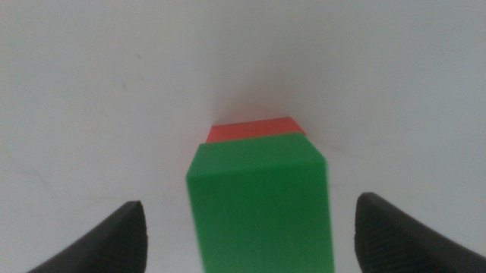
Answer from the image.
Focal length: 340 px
Query: How far forward of the tool tip is the green cube seen at (261, 205), along the tool axis (inches)?
Result: 0.2 inches
Query: sideways move needed to align with the green cube seen at (261, 205) (inches)?
Result: 0.1 inches right
Query: In the picture from the camera on the wrist, what's the up/down difference between the green cube seen at (261, 205) and the gripper's direction line (inches)?
Result: 0.2 inches up
